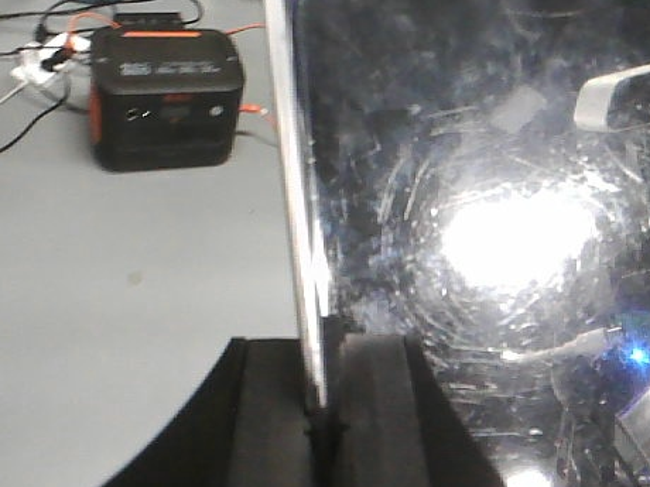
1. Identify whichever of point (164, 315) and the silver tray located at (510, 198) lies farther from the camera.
It would be point (164, 315).
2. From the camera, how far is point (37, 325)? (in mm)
It's roughly 1322 millimeters from the lens.
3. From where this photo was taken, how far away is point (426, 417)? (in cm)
9.5 centimeters, roughly.
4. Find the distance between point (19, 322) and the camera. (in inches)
Close to 51.9 inches.
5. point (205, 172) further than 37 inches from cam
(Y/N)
Y
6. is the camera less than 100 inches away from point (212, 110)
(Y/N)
Y
